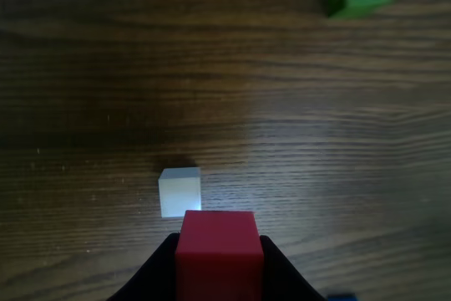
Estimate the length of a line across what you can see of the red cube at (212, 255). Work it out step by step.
Actual size: about 2.5 cm
Edge pixels: (175, 255), (263, 255)
Apparent size = 263 - 175 = 88 px
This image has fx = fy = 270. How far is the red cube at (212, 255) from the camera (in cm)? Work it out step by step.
Depth = focal length * actual size / apparent size = 270 * 2.5 / 88 = 7.7 cm
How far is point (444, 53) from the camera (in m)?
0.19
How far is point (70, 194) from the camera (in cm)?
19.1
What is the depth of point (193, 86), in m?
0.18
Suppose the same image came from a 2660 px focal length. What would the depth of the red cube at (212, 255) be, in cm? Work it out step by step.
Depth = focal length * actual size / apparent size = 2660 * 2.5 / 88 = 75.6 cm
